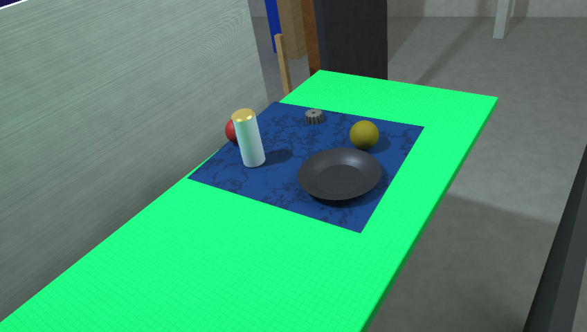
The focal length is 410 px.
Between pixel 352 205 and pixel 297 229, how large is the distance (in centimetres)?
12.0

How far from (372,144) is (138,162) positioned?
673mm

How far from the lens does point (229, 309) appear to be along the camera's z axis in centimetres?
66.9

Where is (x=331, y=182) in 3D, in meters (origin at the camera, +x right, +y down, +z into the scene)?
(0.082, 0.036, 0.874)

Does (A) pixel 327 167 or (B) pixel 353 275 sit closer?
(B) pixel 353 275

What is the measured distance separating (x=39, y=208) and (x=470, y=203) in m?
1.78

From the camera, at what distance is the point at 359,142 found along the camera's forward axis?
3.030 feet

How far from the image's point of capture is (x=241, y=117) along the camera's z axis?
0.89m

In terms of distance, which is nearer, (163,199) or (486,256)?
(163,199)

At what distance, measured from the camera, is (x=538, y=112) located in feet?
8.25

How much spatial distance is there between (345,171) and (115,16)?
681 millimetres

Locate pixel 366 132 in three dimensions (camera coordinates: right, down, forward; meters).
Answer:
(0.162, -0.074, 0.913)

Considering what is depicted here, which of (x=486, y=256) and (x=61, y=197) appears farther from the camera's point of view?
(x=486, y=256)

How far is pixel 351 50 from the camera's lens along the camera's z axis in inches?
80.66

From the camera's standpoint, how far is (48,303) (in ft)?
2.41

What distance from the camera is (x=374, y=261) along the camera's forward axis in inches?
27.64

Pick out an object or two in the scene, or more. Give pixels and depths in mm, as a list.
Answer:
- ball (364, 135): 914 mm
- plate (339, 173): 894 mm
- gear (313, 116): 1064 mm
- can (248, 137): 911 mm

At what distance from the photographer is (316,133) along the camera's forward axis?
1.04 m
